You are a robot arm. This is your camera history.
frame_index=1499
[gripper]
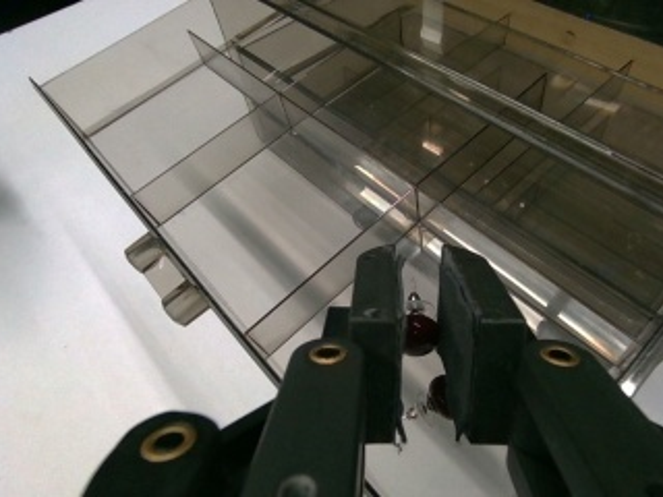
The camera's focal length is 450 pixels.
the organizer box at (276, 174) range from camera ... 27.1 centimetres
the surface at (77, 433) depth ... 20.1 centimetres
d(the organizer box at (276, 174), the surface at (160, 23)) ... 9.6 centimetres
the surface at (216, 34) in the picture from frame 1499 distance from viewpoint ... 22.9 centimetres
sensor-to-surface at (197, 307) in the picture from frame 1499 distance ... 13.0 centimetres
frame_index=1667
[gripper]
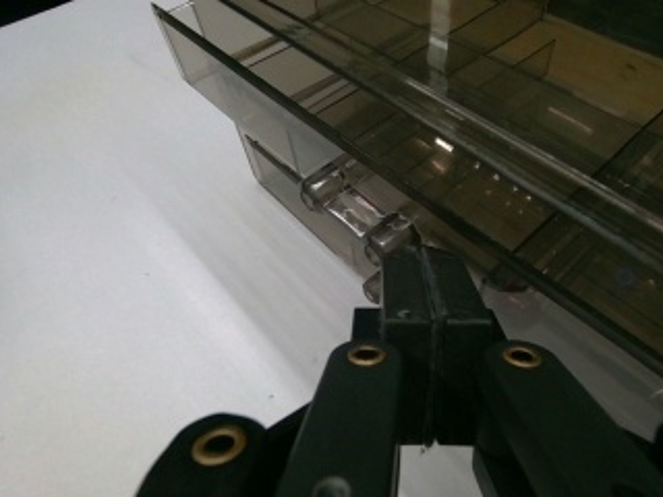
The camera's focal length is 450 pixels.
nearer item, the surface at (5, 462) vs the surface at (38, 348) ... the surface at (5, 462)
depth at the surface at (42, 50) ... 36.8 centimetres
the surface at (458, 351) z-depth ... 7.4 centimetres
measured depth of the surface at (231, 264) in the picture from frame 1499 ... 23.9 centimetres
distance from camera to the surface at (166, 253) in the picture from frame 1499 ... 14.0 centimetres
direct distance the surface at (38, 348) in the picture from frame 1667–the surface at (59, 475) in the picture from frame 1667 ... 5.9 centimetres
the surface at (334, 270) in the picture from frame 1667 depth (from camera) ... 20.7 centimetres
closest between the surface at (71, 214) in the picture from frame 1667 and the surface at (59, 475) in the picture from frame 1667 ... the surface at (59, 475) in the picture from frame 1667
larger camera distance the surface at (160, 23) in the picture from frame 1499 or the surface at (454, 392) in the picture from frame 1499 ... the surface at (160, 23) in the picture from frame 1499
